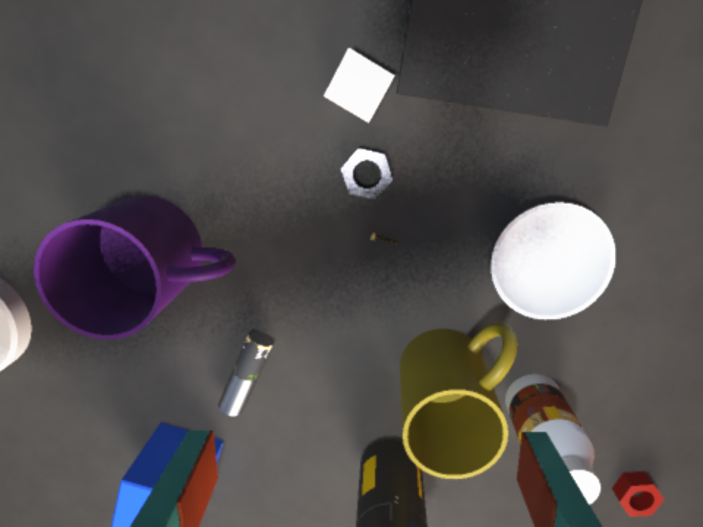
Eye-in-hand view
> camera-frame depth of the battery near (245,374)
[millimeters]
Approximately 422mm
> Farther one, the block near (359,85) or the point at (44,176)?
The point at (44,176)
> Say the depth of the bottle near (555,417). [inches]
Approximately 14.6in
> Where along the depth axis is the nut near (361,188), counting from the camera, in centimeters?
Approximately 37.5cm
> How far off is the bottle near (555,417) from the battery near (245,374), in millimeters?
Approximately 235mm
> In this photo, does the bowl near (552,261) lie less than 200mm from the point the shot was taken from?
No
